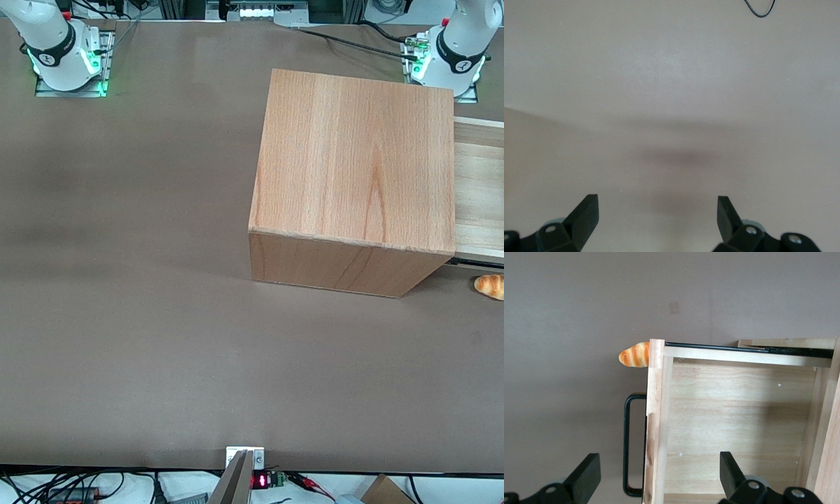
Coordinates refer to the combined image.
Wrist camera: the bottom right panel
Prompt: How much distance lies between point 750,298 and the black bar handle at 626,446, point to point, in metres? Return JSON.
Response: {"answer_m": 0.47}

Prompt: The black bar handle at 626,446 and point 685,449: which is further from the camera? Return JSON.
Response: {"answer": "point 685,449"}

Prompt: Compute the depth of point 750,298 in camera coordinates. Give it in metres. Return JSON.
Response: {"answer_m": 0.53}

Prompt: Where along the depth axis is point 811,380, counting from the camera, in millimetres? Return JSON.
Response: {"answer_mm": 357}

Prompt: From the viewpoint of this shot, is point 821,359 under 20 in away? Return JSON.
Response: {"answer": true}

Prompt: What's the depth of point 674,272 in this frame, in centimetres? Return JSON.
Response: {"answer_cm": 51}

